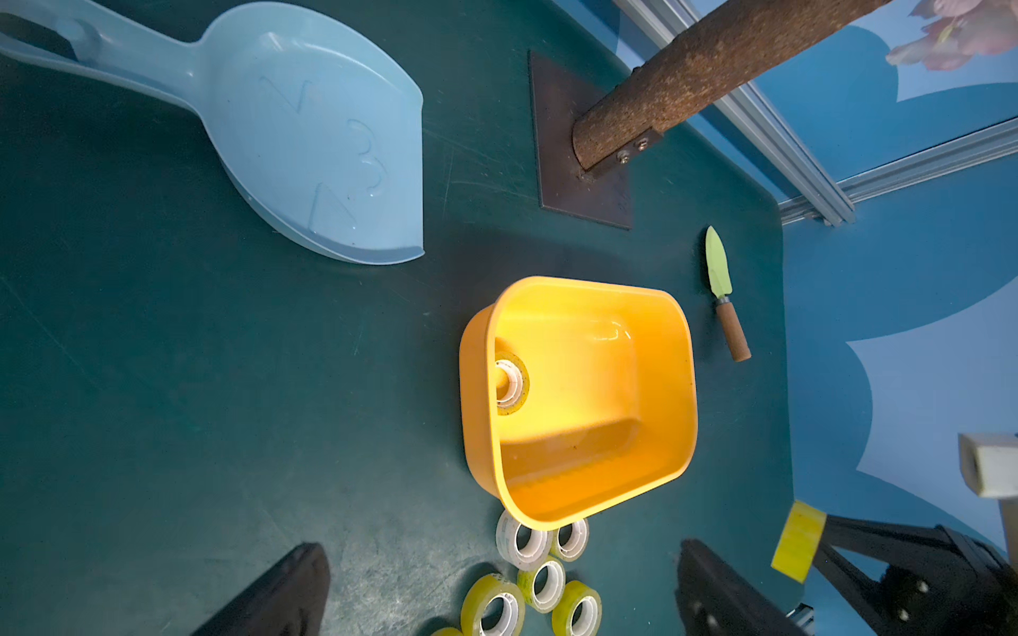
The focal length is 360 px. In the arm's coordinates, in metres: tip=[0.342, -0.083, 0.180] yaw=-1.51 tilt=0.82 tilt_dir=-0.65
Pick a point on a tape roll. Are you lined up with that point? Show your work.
Tape roll: at (493, 586)
Going straight down, the gripper lands at: (356, 449)
Offset right in the picture ≈ 0.098 m
Offset up in the picture ≈ -0.101 m
Picture right, in the arm's axes = (cos(yaw), sin(yaw)) = (cos(-1.51), sin(-1.51)) = (0.061, -0.998)
Picture up, in the arm's axes = (-sin(yaw), cos(yaw)) = (0.998, 0.061)
Move = offset right × picture right + offset up × picture up = 0.098 × (0.061, -0.998) + (-0.101) × (0.998, 0.061) = (-0.095, -0.104) m
New position = tip + move = (0.342, -0.083) + (-0.095, -0.104) = (0.247, -0.187) m
Distance to move = √((-0.095)² + (-0.104)²) = 0.141 m
Lined up (within 0.02 m)? 0.141 ≥ 0.02, so no
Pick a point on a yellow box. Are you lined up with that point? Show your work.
Yellow box: at (595, 435)
Going straight down, the gripper lands at: (356, 449)
Offset right in the picture ≈ 0.225 m
Offset up in the picture ≈ -0.011 m, after correcting for the viewing angle (in raw pixels, the point is above the landing spot)
Picture right, in the arm's axes = (cos(yaw), sin(yaw)) = (cos(-1.51), sin(-1.51)) = (0.061, -0.998)
Picture up, in the arm's axes = (-sin(yaw), cos(yaw)) = (0.998, 0.061)
Move = offset right × picture right + offset up × picture up = 0.225 × (0.061, -0.998) + (-0.011) × (0.998, 0.061) = (0.003, -0.225) m
New position = tip + move = (0.342, -0.083) + (0.003, -0.225) = (0.345, -0.308) m
Distance to move = √(0.003² + (-0.225)²) = 0.225 m
Lined up (within 0.02 m)? 0.225 ≥ 0.02, so no
